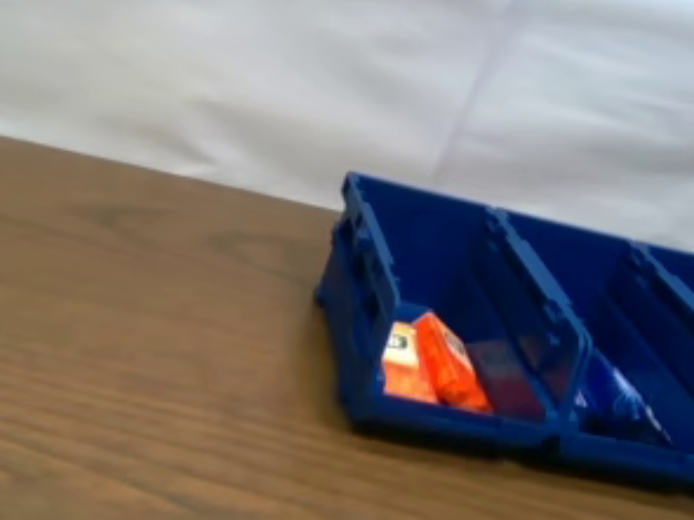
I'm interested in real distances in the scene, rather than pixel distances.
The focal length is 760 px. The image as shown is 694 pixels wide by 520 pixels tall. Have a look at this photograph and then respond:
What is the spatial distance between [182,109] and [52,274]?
0.197 metres

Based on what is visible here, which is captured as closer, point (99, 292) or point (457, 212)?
point (99, 292)

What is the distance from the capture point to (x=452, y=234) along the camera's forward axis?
1.653 feet

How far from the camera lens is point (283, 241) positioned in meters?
0.568

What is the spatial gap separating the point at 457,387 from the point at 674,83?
1.108ft

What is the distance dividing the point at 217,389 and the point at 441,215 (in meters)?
0.187

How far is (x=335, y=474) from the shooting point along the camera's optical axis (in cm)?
36.9

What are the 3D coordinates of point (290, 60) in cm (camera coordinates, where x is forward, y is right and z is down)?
(57.1, -4.3, -14.6)

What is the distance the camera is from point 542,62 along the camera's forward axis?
602 mm

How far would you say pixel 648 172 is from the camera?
66.2 centimetres

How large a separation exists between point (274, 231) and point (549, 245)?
0.620 feet

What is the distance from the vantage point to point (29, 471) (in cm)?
30.0

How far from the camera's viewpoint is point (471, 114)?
0.612m

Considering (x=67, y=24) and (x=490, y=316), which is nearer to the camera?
(x=490, y=316)

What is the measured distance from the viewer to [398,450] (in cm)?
40.1

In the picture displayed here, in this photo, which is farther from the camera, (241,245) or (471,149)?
(471,149)

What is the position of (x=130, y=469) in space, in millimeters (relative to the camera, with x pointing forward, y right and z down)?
(323, -95, 93)

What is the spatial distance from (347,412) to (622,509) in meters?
0.149

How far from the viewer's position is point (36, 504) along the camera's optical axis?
287 millimetres

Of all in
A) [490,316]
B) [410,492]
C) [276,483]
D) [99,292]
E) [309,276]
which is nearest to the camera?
[276,483]

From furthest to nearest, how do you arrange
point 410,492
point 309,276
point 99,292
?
point 309,276 → point 99,292 → point 410,492

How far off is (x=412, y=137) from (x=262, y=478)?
340 millimetres

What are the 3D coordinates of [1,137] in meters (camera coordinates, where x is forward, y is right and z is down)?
(0.567, -0.271, -0.098)
